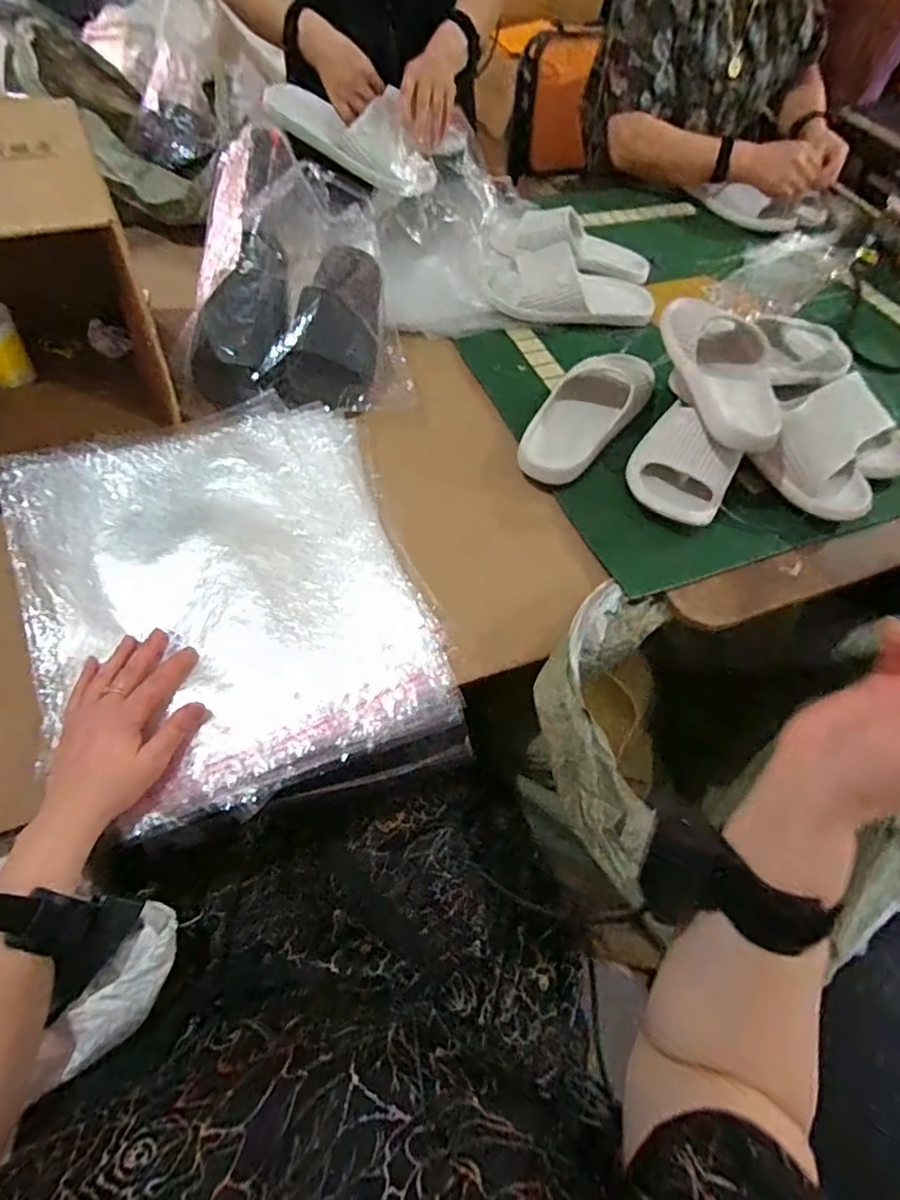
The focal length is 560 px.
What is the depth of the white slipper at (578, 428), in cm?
73.7
